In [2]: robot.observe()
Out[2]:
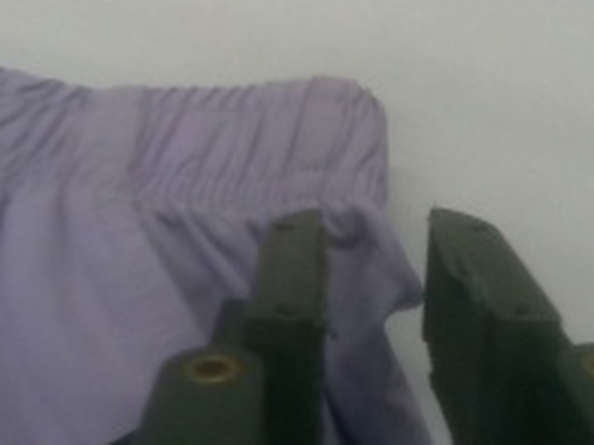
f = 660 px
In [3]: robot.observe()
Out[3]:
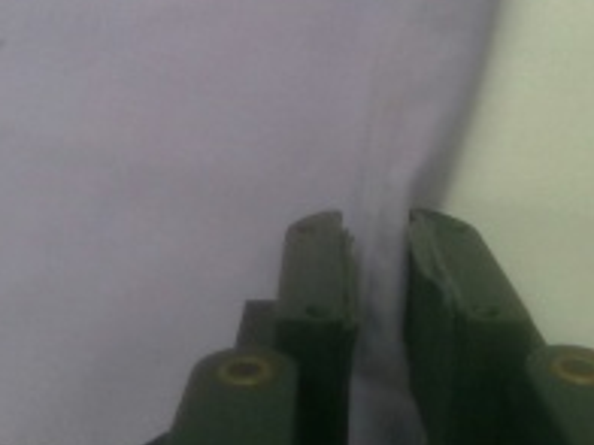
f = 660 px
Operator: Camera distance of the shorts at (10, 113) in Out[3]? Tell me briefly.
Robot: Roughly 6.0 in.
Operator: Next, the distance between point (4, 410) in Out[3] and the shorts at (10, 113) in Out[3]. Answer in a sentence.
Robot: My estimate is 2.6 in.
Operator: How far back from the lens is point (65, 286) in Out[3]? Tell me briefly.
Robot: Maybe 5.4 in.
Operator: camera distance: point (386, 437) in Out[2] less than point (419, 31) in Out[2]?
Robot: Yes
